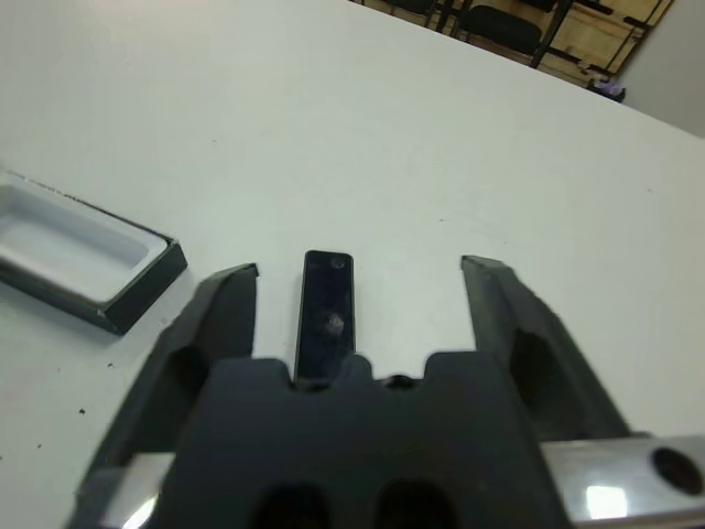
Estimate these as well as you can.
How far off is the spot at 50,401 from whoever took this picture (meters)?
0.128 meters from the camera.
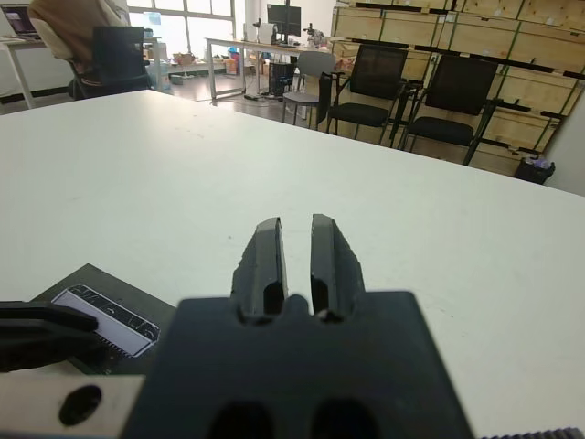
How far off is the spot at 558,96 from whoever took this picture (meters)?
2.060 meters from the camera.
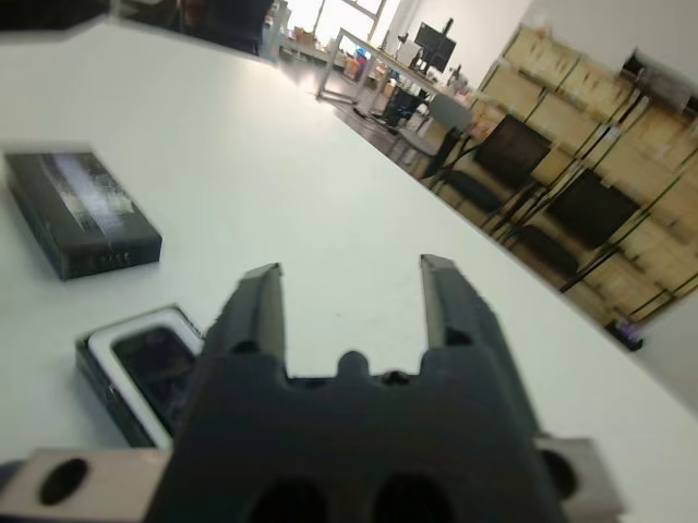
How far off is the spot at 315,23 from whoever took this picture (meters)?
4.062 meters from the camera.
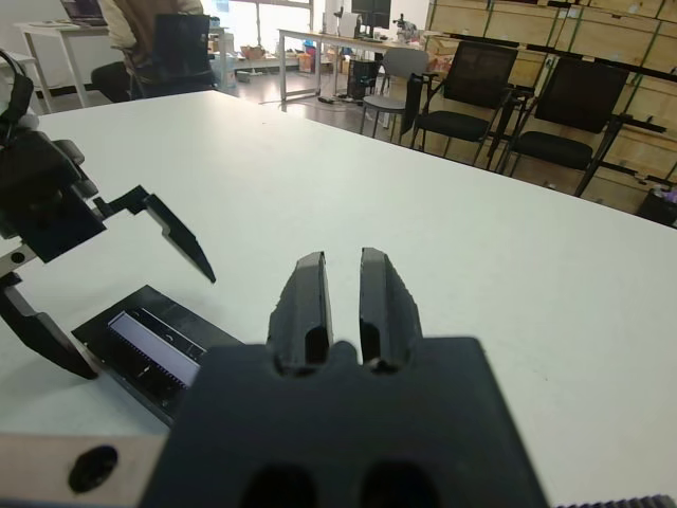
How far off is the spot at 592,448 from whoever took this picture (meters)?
0.195 meters from the camera.
